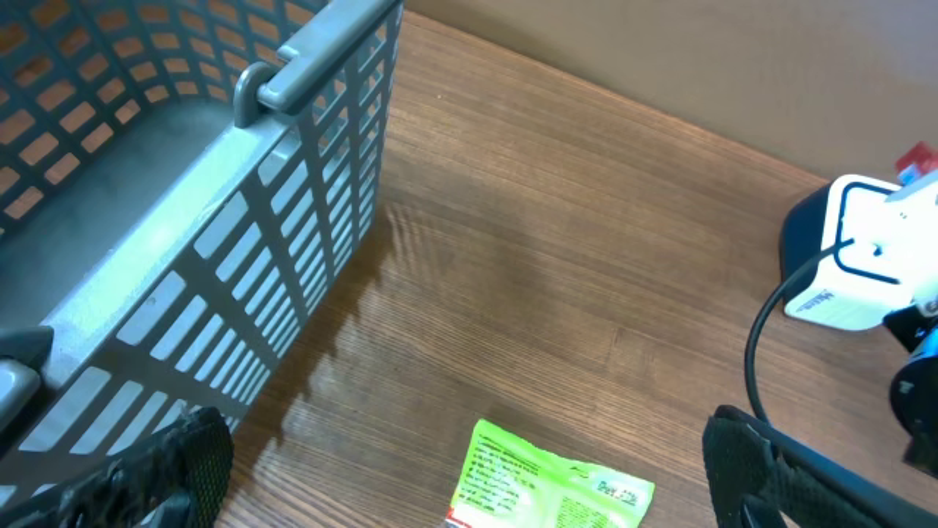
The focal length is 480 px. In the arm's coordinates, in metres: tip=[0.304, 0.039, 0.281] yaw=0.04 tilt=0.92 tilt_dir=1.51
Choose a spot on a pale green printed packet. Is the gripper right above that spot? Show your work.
Pale green printed packet: at (525, 489)
Where the gripper would land: (418, 482)
Offset right in the picture ~ 0.077 m
Offset up in the picture ~ -0.004 m
Picture right, in the arm's axes = (cos(yaw), sin(yaw)) = (cos(0.04), sin(0.04)) = (0.999, 0.040)
Picture up, in the arm's axes = (-sin(yaw), cos(yaw)) = (-0.040, 0.999)
Move = offset right * picture right + offset up * picture up = 0.077 * (0.999, 0.040) + (-0.004) * (-0.040, 0.999) = (0.077, -0.001) m
New position = tip + move = (0.304, 0.039) + (0.077, -0.001) = (0.381, 0.038) m
Distance to move = sqrt(0.077**2 + (-0.001)**2) = 0.077 m
Lined up (within 0.02 m)? 0.077 >= 0.02, so no
